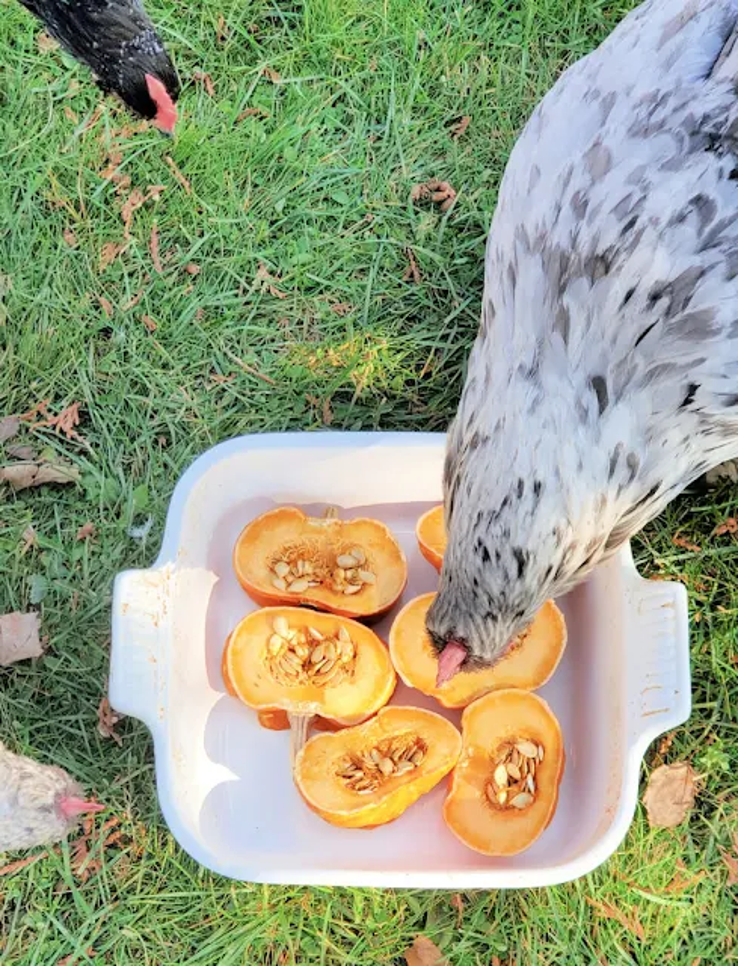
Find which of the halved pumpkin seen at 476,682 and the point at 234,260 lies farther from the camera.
point at 234,260
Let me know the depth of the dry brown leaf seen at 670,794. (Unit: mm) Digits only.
766
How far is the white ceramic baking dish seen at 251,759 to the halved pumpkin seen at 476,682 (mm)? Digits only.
127
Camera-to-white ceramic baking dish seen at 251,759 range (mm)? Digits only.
747
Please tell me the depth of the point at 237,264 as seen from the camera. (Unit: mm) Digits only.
844
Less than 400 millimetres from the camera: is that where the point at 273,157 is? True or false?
false
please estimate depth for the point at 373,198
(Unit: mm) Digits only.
849
